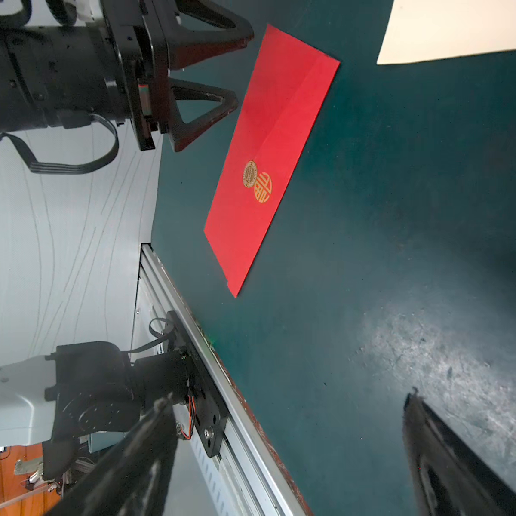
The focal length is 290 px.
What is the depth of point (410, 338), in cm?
16.0
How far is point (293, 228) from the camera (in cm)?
23.5
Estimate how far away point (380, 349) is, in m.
0.174
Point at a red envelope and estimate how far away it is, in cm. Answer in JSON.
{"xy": [279, 134], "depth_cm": 25.0}
